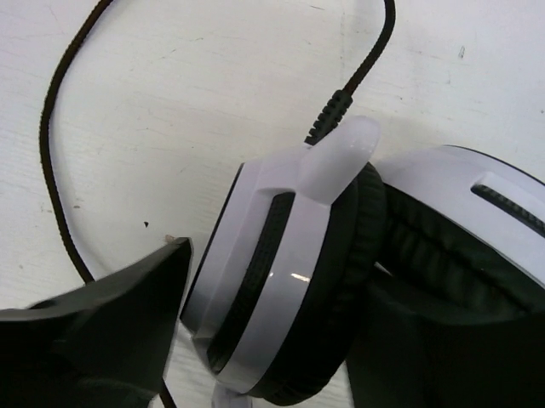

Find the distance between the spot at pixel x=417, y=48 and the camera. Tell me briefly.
Roughly 0.191 m.
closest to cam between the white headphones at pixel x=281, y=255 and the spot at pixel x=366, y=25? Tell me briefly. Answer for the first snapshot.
Should be the white headphones at pixel x=281, y=255.
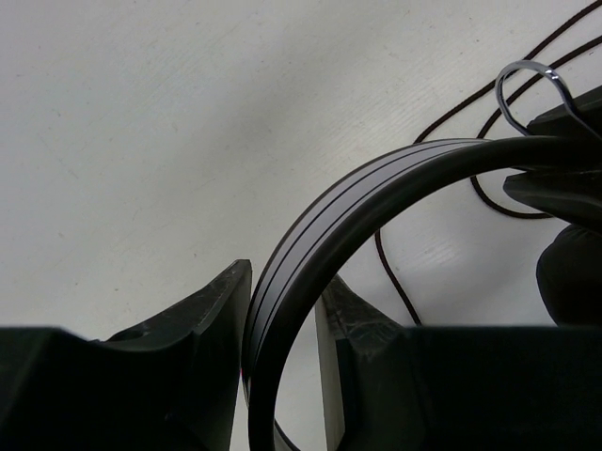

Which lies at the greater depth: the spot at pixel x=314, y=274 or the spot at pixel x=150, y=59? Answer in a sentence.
I think the spot at pixel x=150, y=59.
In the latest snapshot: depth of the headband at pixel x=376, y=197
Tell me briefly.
Approximately 0.090 m.
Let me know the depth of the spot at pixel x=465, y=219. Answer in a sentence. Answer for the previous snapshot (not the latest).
I'd estimate 0.095 m.
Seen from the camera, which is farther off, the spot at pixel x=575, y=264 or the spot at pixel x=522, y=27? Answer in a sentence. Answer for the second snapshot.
It would be the spot at pixel x=522, y=27.
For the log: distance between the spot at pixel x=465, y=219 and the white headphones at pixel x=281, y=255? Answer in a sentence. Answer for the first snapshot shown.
I'd say 0.054 m.
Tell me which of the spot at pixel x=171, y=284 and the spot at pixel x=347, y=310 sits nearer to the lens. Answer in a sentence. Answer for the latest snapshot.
The spot at pixel x=347, y=310 is nearer.
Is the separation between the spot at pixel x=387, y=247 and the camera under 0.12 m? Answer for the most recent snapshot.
no
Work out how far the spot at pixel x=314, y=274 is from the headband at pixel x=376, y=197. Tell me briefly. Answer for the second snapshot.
About 0.024 m, straight-line.
